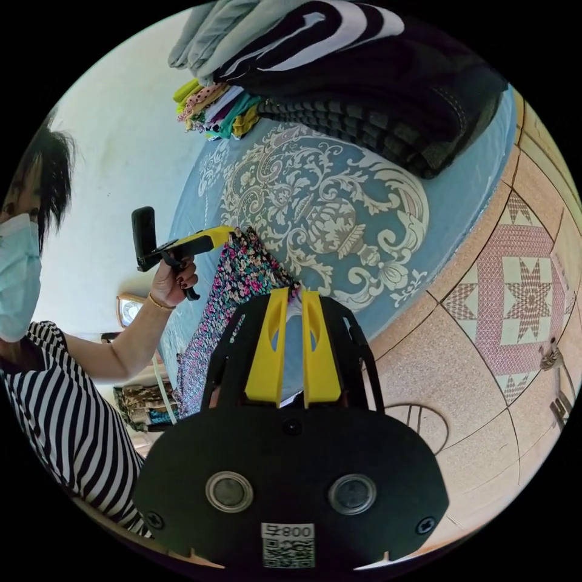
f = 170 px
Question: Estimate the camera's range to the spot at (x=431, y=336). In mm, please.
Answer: Approximately 681 mm.

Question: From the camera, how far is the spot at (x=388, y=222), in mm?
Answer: Approximately 196 mm.

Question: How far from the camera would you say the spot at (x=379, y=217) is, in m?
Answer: Roughly 0.202 m from the viewpoint.

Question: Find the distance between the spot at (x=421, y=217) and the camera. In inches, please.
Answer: 6.7 in from the camera.

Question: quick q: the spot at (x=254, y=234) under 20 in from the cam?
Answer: yep

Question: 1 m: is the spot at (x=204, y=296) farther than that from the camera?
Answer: nope

